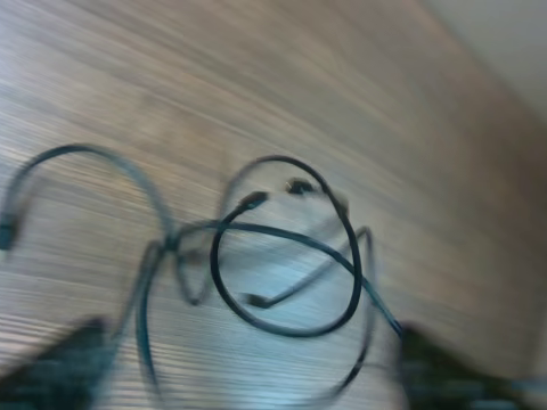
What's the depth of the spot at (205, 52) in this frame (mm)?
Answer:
Depth: 365 mm.
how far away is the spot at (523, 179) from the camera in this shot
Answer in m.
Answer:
The spot at (523, 179) sits about 0.708 m away.
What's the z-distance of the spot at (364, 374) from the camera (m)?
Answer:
I'd say 0.530 m.
